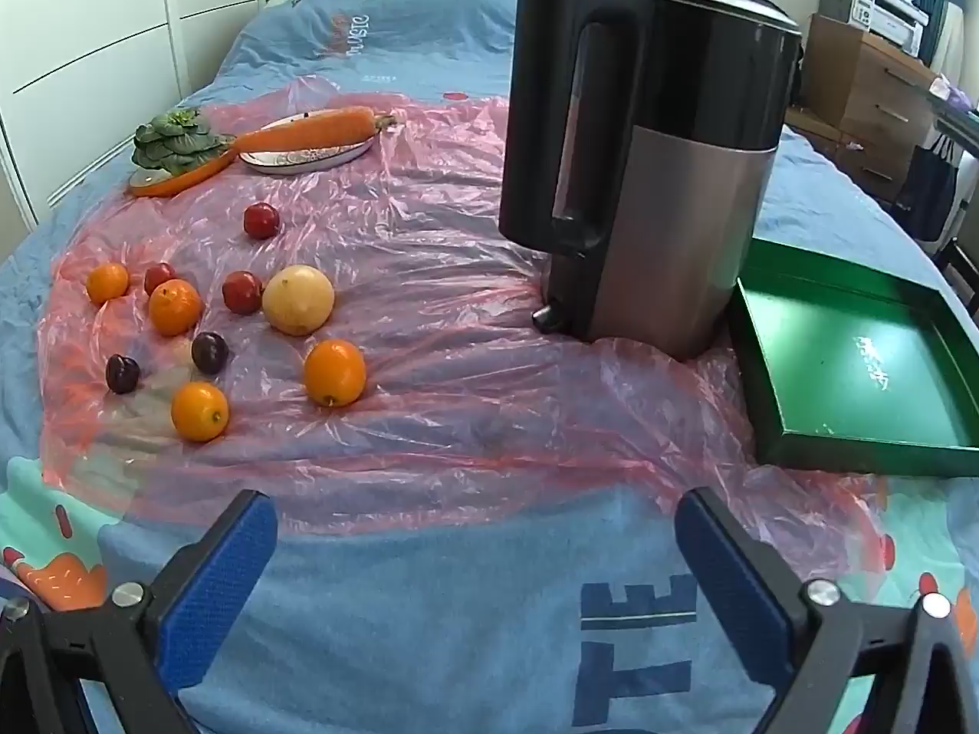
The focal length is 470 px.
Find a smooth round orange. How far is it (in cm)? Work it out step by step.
Location: (335, 370)
Edge pixels: (335, 339), (335, 406)
Size in pixels = 406 − 339 = 67 px
Actual size ≈ 4.0 cm
Depth = focal length × actual size / size in pixels = 470 × 4.0 / 67 = 28.1 cm
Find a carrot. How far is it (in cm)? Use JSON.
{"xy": [326, 128], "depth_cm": 51.1}
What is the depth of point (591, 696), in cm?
16.8
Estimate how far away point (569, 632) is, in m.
0.186
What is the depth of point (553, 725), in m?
0.160
